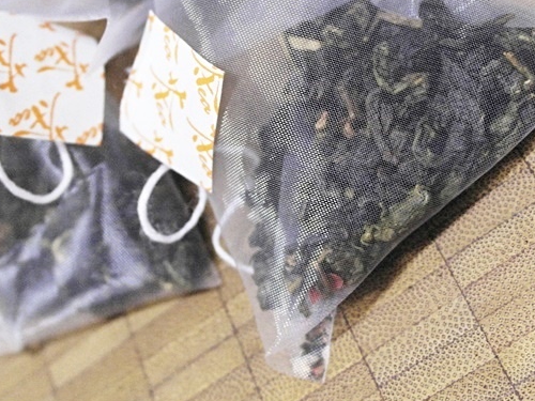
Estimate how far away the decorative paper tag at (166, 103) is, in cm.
20.1
